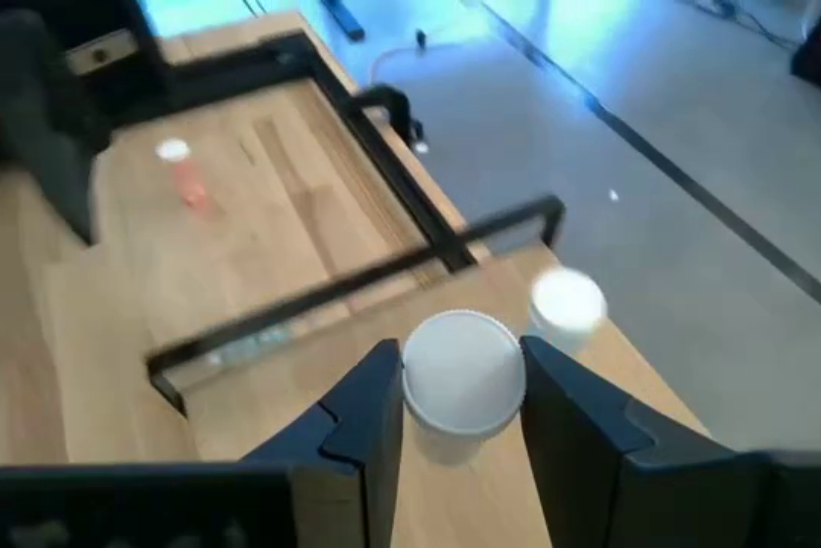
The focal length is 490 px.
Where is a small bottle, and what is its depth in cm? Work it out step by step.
Pixel: (566, 294)
Edge pixels: (530, 291), (598, 325)
Size in the image = sqrt((598 - 530)^2 + (325 - 291)^2) = 76 px
Physical size ≈ 2.6 cm
Distance = focal length * physical size / size in the image = 490 * 2.6 / 76 = 16.8 cm
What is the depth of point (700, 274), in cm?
149.1
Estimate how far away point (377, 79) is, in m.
2.10
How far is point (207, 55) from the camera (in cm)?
62.0
